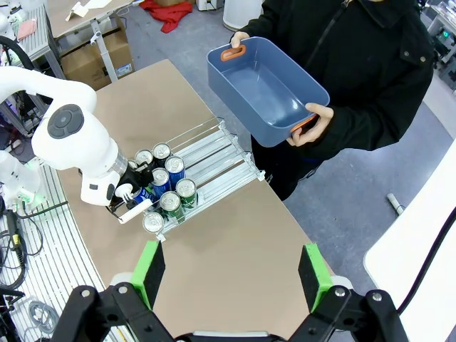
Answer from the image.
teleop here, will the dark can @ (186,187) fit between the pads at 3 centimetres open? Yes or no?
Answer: No.
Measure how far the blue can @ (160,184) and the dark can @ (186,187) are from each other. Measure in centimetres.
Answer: The direct distance between the blue can @ (160,184) and the dark can @ (186,187) works out to 6.7 centimetres.
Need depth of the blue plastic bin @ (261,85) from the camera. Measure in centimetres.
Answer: Measured from the camera, the blue plastic bin @ (261,85) is 65.5 centimetres away.
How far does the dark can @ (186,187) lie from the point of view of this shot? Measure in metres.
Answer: Measured from the camera, the dark can @ (186,187) is 0.641 metres away.
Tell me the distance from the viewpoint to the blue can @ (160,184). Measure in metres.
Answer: The depth of the blue can @ (160,184) is 0.640 metres.
